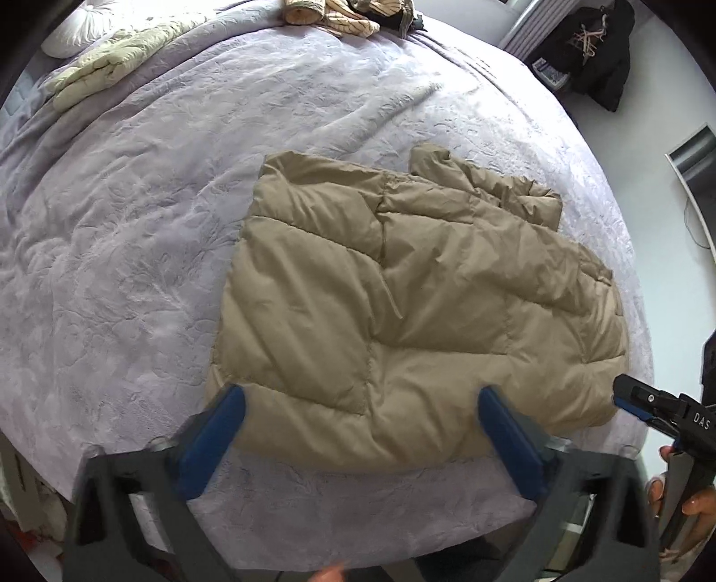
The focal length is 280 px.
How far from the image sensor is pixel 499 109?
0.494 meters

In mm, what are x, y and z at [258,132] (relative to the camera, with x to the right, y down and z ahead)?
(-134, -228, 293)

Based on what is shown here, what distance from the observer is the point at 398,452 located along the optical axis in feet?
0.529

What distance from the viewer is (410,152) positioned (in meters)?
0.335

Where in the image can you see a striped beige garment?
[344,14]

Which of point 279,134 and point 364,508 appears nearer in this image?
point 364,508

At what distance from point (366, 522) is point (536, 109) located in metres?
1.091

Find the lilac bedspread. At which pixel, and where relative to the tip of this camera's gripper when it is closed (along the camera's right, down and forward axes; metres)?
[134, 223], offset (-0.251, -0.127, 0.089)

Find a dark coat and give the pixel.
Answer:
(595,45)

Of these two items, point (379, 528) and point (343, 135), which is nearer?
point (379, 528)

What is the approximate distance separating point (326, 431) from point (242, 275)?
109 millimetres

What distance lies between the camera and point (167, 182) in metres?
0.243

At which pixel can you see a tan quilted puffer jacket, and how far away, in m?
(402, 308), 0.190 m

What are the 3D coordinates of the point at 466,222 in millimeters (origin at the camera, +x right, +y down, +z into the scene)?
(93, -75, 226)

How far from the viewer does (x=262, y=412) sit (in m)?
0.146

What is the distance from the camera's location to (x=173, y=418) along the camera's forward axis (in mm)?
179

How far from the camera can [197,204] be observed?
246 mm

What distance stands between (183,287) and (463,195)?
0.897 feet

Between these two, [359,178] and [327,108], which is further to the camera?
[327,108]

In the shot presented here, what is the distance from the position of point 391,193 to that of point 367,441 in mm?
195

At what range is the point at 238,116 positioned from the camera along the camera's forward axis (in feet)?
0.967
